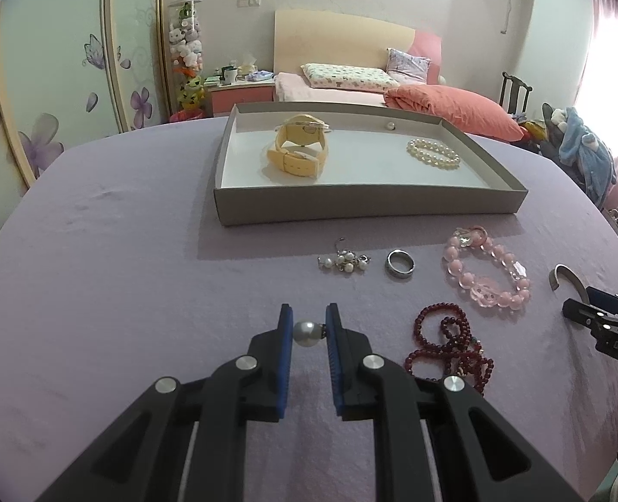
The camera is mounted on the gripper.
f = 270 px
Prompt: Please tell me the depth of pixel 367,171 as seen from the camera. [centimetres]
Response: 26.9

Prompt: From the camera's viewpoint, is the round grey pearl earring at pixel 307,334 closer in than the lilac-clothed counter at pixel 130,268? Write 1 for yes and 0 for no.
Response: 1

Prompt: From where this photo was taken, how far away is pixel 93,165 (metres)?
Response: 0.267

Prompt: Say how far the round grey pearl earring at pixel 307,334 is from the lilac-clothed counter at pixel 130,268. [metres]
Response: 0.143

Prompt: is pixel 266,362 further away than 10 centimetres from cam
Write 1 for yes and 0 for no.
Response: 0

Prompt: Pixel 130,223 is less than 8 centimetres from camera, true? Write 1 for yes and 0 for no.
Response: 0

